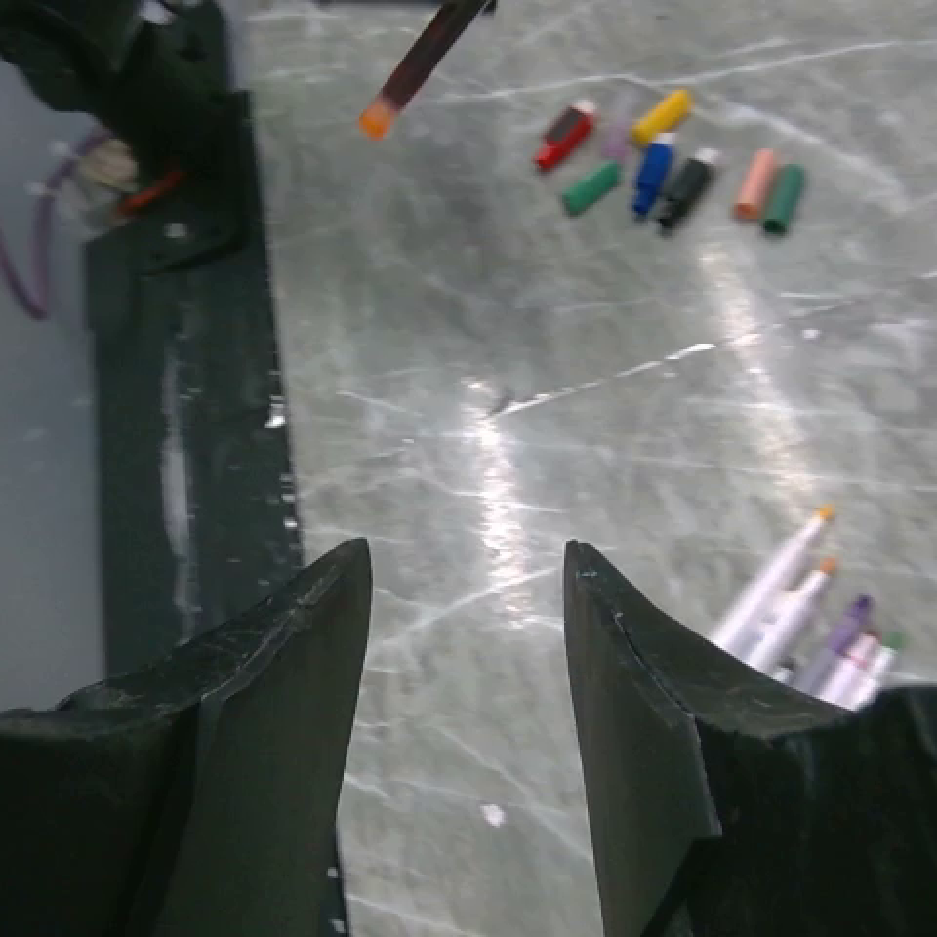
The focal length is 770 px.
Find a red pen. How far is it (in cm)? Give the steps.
Pixel: (574, 125)
Edge pixels: (536, 163), (593, 106)
Span in pixels = sqrt((593 - 536)**2 + (163 - 106)**2) = 81 px
Real span ~ 4.2 cm
Distance = focal length * real span / span in pixels = 770 * 4.2 / 81 = 39.9 cm
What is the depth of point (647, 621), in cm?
10.1
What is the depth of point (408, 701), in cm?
34.1
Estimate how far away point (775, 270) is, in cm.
34.4
